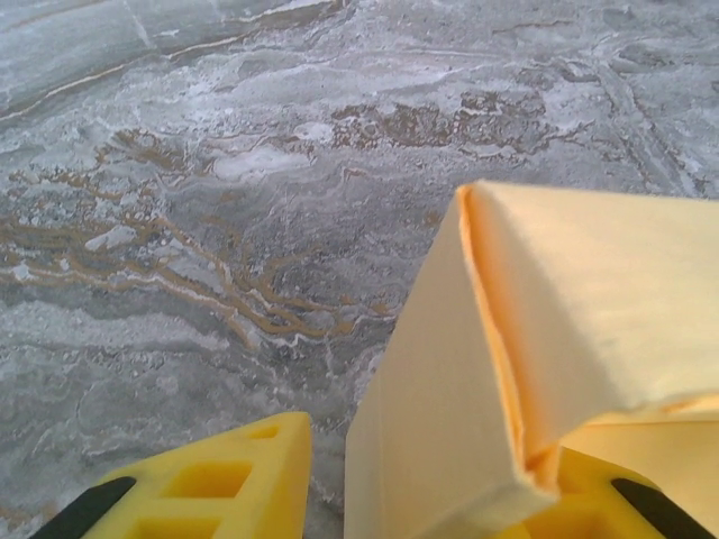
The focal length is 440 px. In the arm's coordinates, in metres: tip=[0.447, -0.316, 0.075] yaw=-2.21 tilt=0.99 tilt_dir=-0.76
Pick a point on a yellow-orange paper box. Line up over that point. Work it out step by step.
Yellow-orange paper box: at (557, 325)
Going straight down, the gripper lands at: (371, 435)
Error right in the picture ≈ 0.010 m
Error up in the picture ≈ 0.002 m
Picture right, in the arm's axes = (cos(yaw), sin(yaw)) = (cos(-2.21), sin(-2.21)) = (-0.597, -0.803)
Picture up, in the arm's axes = (-sin(yaw), cos(yaw)) = (0.803, -0.597)
Move = error right × picture right + error up × picture up = 0.010 × (-0.597, -0.803) + 0.002 × (0.803, -0.597) = (-0.004, -0.009) m
New position = tip + move = (0.447, -0.316) + (-0.004, -0.009) = (0.443, -0.325) m
Length of the move = √((-0.004)² + (-0.009)²) = 0.010 m
Lined up before moving (within 0.02 m)? 0.010 < 0.02, so yes
